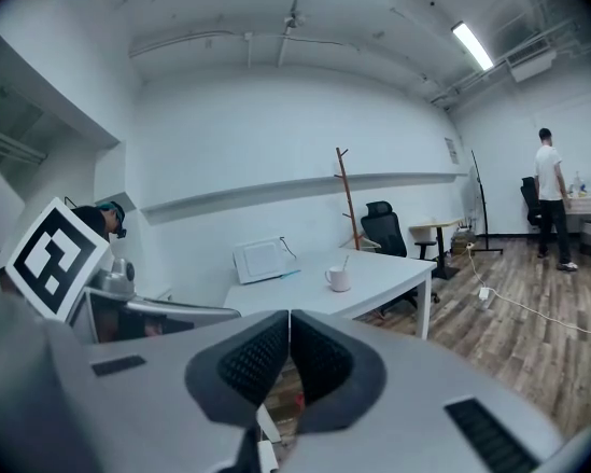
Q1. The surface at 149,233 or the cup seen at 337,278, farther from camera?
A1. surface at 149,233

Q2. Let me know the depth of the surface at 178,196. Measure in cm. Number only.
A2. 122.4

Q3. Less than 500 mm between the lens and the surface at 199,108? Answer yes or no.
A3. no

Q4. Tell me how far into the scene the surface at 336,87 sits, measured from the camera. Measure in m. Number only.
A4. 1.629

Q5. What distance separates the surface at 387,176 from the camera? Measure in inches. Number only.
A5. 76.2

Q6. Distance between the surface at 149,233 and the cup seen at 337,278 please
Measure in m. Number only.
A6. 1.699

